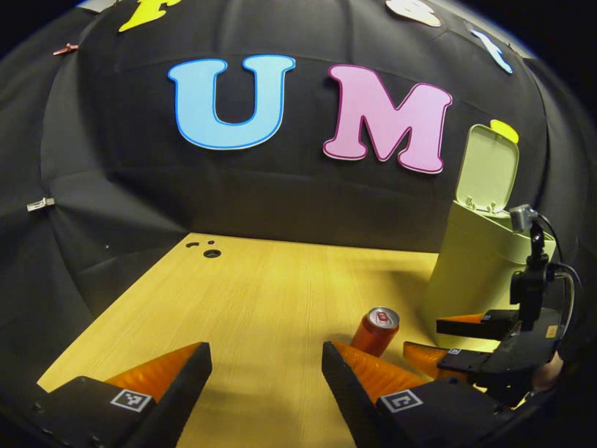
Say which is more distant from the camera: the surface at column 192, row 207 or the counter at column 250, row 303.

The surface at column 192, row 207 is further.

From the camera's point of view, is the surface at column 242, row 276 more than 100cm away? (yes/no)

No.

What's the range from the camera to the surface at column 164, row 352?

I'd estimate 28.9cm.

